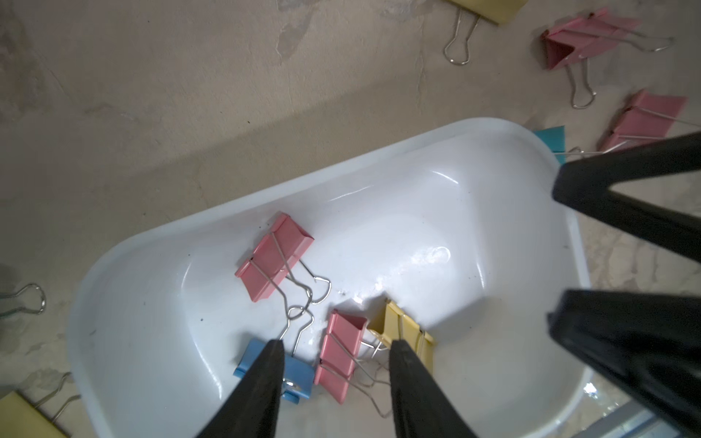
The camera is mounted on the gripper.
The side-to-side move that centers the gripper on the pink binder clip located at [578, 40] is 167 mm right.
The side-to-side move that centers the gripper on the yellow clip located at [393, 326] is 37 mm right.
The pink binder clip located at [578, 40] sits 171 mm from the camera.
